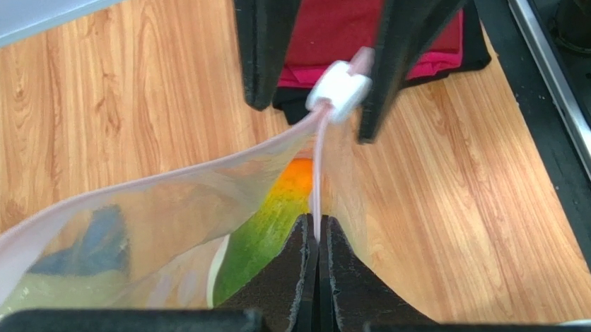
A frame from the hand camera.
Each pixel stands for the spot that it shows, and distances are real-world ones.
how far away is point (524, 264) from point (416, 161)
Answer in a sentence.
The distance of point (416, 161) from point (524, 264) is about 13.2cm.

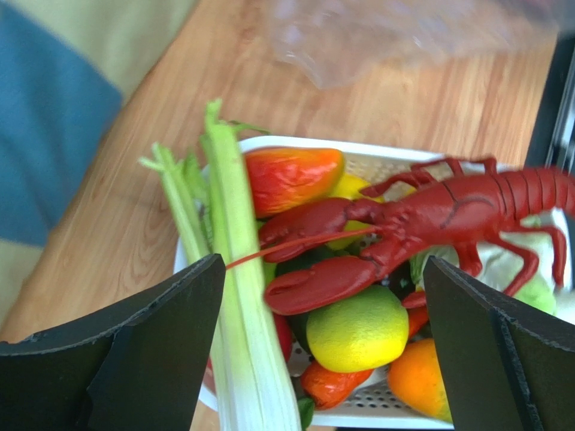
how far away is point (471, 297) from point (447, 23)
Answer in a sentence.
The distance of point (447, 23) from point (471, 297) is about 47.1cm.

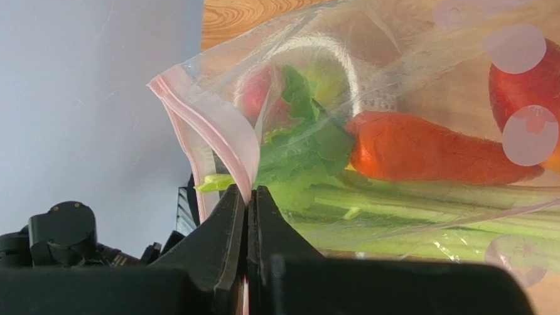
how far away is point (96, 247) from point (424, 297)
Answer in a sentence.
The distance of point (424, 297) from point (96, 247) is about 49.7cm.

